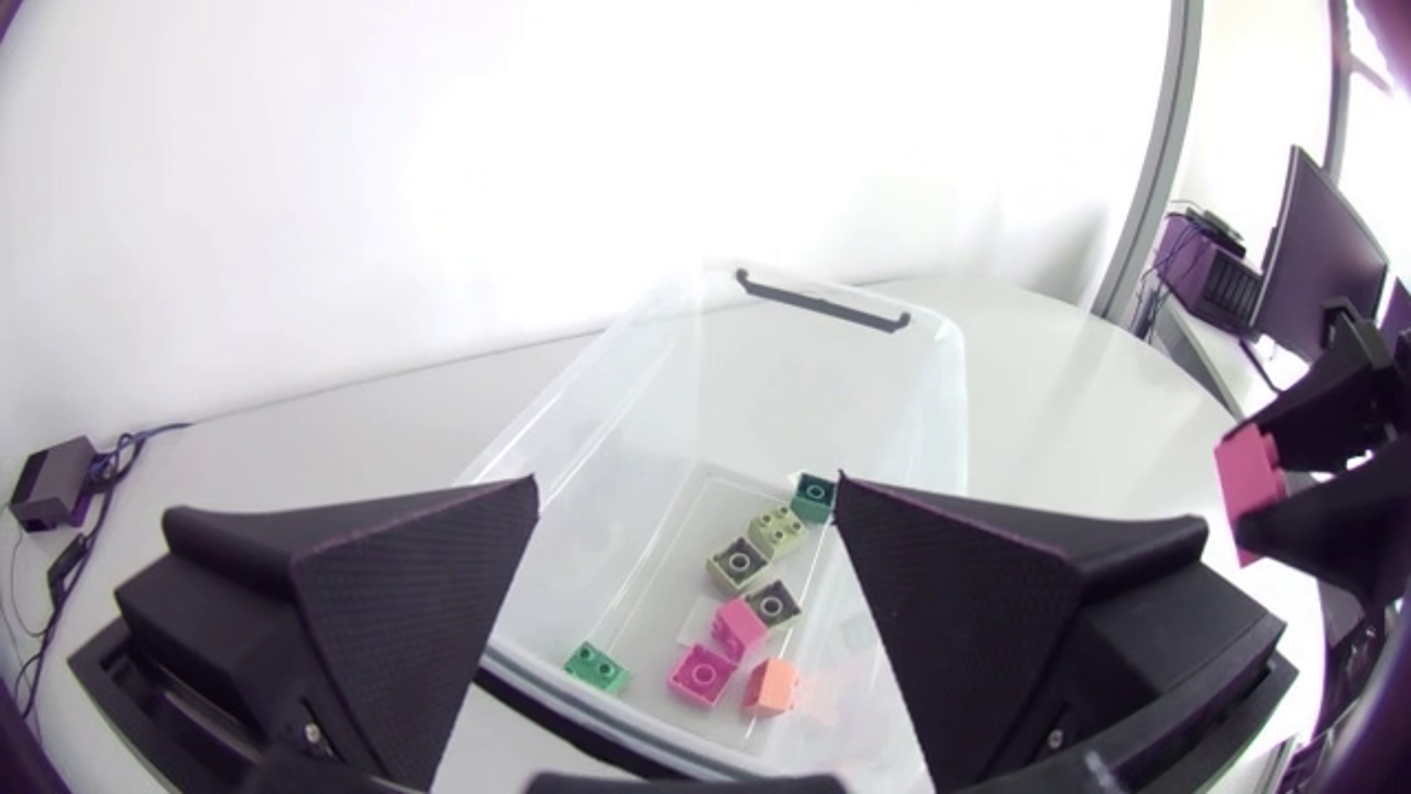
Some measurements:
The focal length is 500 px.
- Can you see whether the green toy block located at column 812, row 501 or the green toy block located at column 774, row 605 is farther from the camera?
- The more distant is the green toy block located at column 812, row 501.
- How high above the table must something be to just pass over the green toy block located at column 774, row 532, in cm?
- Its top is 2.7 cm up.
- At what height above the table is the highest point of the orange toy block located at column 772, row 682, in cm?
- Its top is 3.8 cm up.
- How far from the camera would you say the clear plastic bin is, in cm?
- 39.2 cm, roughly.
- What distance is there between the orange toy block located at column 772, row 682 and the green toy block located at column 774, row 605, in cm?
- Straight line: 6.0 cm.
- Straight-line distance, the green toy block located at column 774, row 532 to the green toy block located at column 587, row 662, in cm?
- The distance is about 15.7 cm.
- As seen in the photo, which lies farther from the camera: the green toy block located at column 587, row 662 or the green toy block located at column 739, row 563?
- The green toy block located at column 739, row 563 is more distant.
